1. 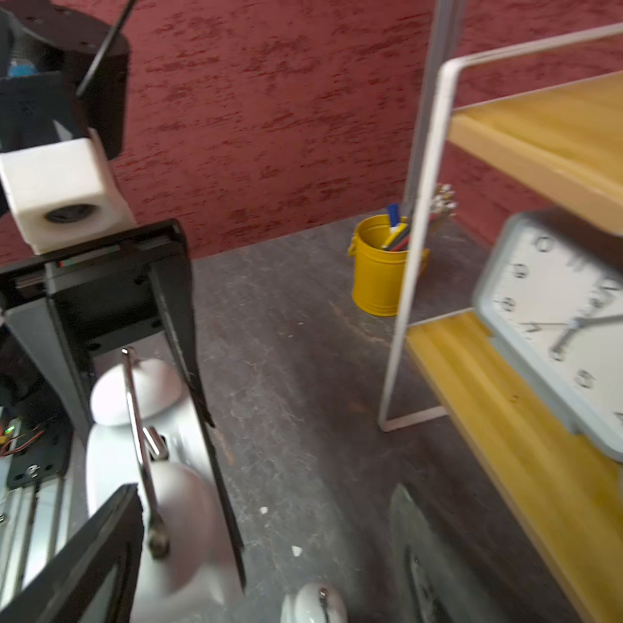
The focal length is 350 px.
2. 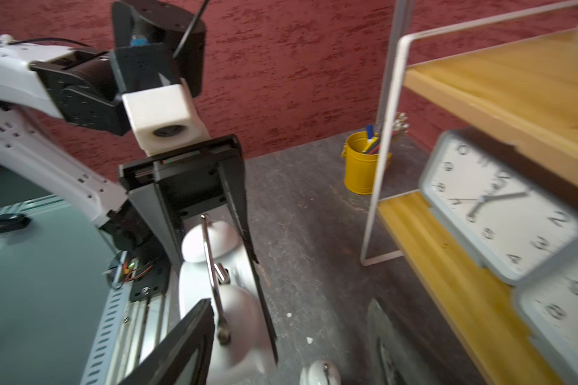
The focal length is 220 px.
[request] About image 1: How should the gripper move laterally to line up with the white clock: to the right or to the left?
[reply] right
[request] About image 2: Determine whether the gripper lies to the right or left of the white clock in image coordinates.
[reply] left
